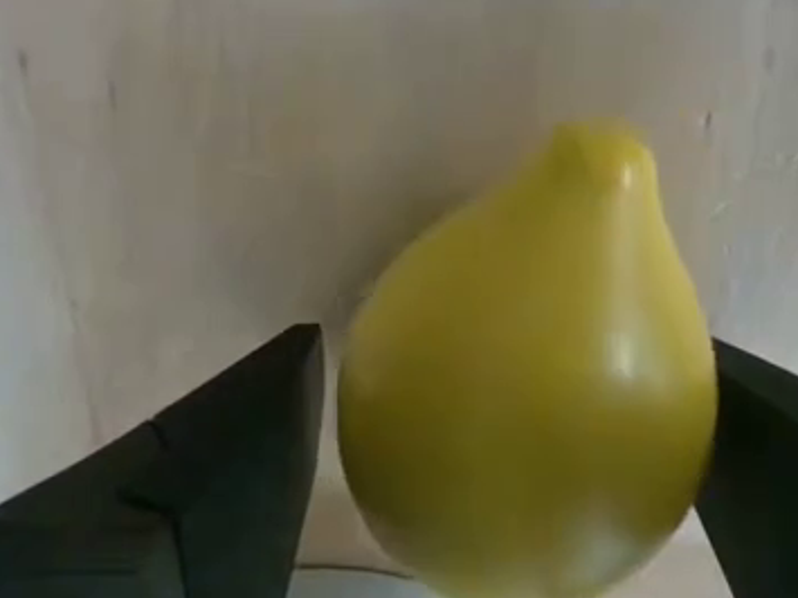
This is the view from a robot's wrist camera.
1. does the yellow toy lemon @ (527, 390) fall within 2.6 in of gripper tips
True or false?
true
